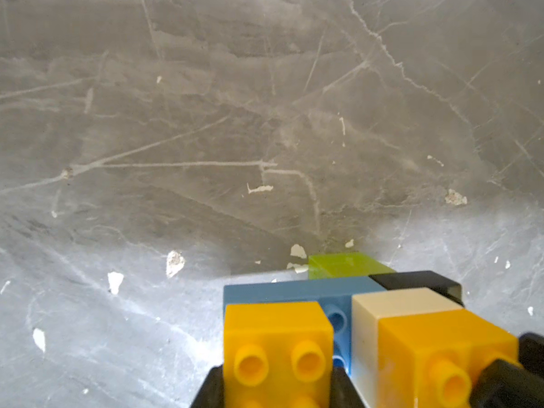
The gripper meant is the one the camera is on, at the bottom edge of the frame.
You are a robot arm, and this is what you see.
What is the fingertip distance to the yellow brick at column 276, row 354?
20 millimeters

